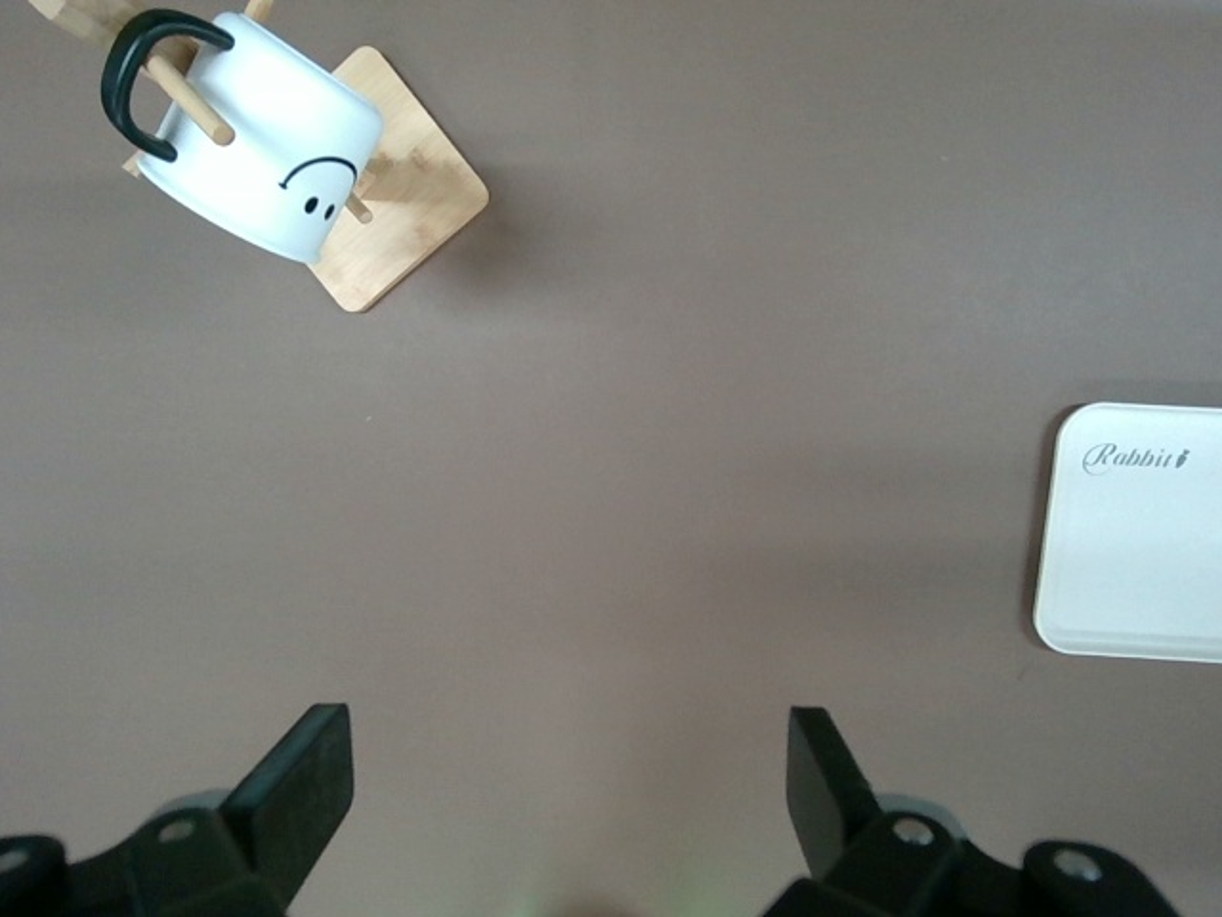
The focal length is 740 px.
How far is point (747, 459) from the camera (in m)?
0.646
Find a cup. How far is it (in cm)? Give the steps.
Location: (277, 186)
Endpoints: (185, 204), (280, 41)
Size in the image = √((280 - 185)² + (204 - 41)²) = 189 px
True size ≈ 8.7 cm
Distance = focal length · true size / size in the image = 740 · 8.7 / 189 = 34.1 cm
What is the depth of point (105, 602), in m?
0.686
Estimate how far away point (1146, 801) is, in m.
0.673
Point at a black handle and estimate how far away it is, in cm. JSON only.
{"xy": [138, 48], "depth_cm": 30.9}
